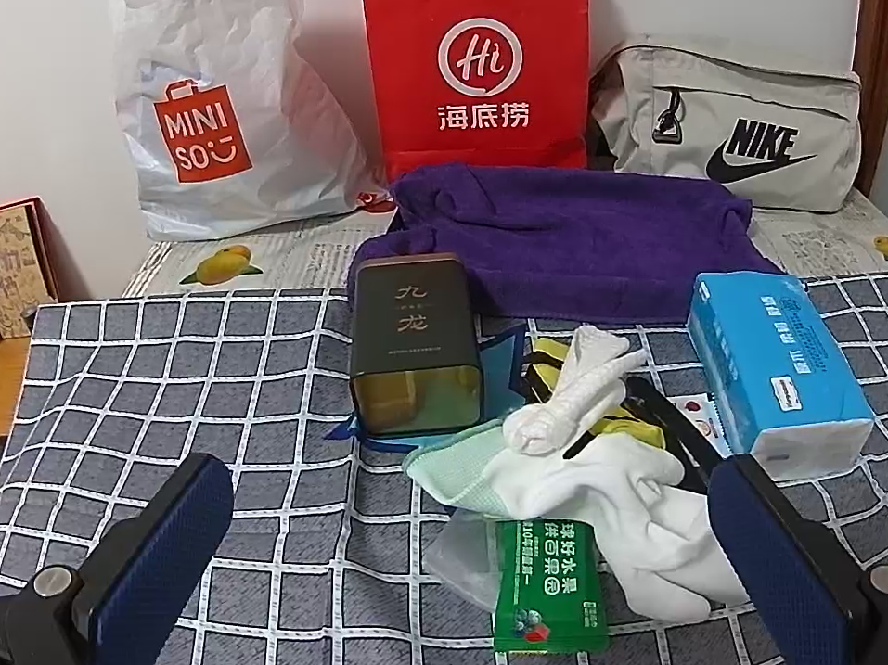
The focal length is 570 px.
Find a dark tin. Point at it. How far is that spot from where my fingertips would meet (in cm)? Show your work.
Where the fingertips would meet: pixel (471, 444), depth ≈ 13.1 cm
Dark tin: pixel (413, 348), depth ≈ 34.5 cm
Forward = object depth - fingertip depth = 34.5 - 13.1 = 21.4 cm
Right of the fingertips ≈ -3.5 cm
Down from the fingertips ≈ -0.3 cm
Total distance = √(forward² + right² + down²) = √(21.4² + (-3.5)² + (-0.3)²) = 21.7 cm
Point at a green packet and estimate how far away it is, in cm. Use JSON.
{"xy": [547, 580], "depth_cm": 26.9}
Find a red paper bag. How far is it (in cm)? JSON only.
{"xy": [478, 51], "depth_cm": 54.4}
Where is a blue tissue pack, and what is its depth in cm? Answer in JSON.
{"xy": [775, 366], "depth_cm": 32.2}
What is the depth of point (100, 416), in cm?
36.9
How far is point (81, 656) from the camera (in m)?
0.050
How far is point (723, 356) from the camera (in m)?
0.355
